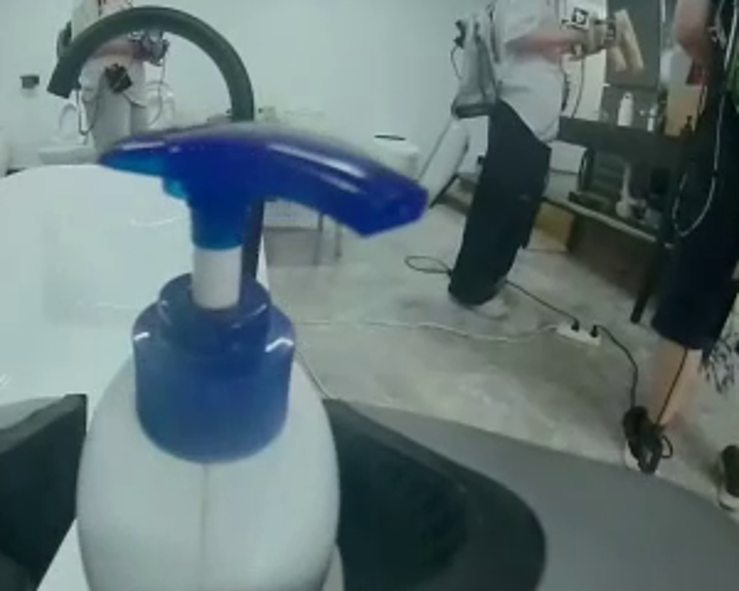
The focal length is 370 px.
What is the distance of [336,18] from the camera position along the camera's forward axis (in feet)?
9.22

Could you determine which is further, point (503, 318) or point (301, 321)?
point (503, 318)

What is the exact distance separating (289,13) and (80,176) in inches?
110.69

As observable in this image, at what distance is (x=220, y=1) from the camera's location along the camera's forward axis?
2.39 meters

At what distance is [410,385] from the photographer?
1.28 m

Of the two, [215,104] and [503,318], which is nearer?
[503,318]

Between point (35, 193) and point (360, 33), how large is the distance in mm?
3189

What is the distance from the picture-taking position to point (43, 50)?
1.98 m

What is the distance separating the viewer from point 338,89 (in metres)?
3.13

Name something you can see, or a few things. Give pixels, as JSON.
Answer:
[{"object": "bottle", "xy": [208, 520]}]

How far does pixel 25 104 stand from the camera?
2.15 m

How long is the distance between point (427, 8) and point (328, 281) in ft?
9.65

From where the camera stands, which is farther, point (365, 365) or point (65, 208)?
point (365, 365)

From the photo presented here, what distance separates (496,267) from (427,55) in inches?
101.81

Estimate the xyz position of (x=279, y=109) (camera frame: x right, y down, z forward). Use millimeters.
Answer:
(-675, -1570, 2870)

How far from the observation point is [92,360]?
72.3 centimetres

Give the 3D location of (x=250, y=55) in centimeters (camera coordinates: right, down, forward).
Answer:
(-89.7, -208.5, 271.6)

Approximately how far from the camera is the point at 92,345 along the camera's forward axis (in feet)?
2.46
